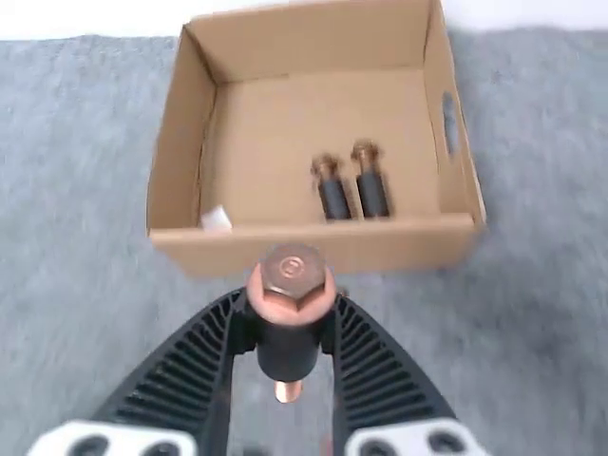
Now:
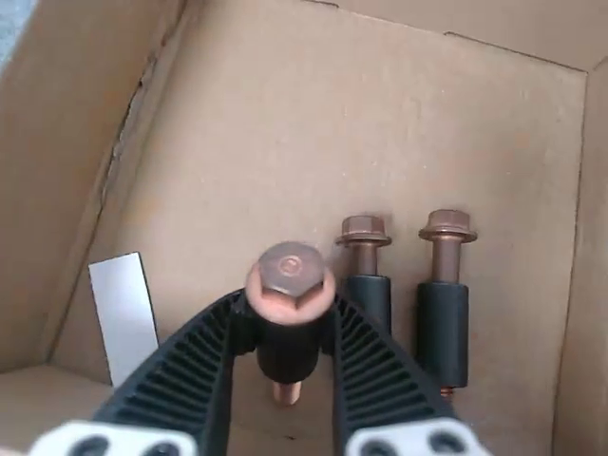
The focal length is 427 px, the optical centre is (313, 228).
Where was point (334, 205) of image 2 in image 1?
[306, 157]
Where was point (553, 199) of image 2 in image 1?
[417, 127]
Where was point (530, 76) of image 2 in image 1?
[392, 75]
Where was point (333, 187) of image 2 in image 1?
[303, 150]
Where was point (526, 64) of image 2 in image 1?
[389, 70]
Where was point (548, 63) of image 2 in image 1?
[400, 67]
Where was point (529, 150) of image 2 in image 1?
[399, 108]
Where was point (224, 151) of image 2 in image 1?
[247, 148]
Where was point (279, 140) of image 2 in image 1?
[272, 136]
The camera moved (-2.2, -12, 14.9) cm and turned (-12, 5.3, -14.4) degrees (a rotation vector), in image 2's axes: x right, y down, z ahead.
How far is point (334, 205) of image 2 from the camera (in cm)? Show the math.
In image 1: (306, 157)
Lens distortion: small
Corrected for the turn = (306, 157) rotated by (12, -5.3, 14.4) degrees = (296, 56)
Parallax in y = 56 − 205 = -149 px
Pixels from centre = 56 − 228 = -172 px
Depth = (focal length × move down − pixels from centre × move ahead) ÷ parallax = (427 × (-12) − (-172) × 14.9) ÷ (-149) = (-5124 − (-2562.8)) ÷ (-149) = -2561.2 ÷ (-149) = 17.2 cm
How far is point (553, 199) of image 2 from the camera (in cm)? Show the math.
In image 1: (417, 127)
Lens distortion: small
Corrected for the turn = (417, 127) rotated by (12, -5.3, 14.4) degrees = (416, 57)
Parallax in y = 57 − 199 = -142 px
Pixels from centre = 57 − 228 = -171 px
Depth = (focal length × move down − pixels from centre × move ahead) ÷ parallax = (427 × (-12) − (-171) × 14.9) ÷ (-142) = (-5124 − (-2547.9)) ÷ (-142) = -2576.1 ÷ (-142) = 18.1 cm
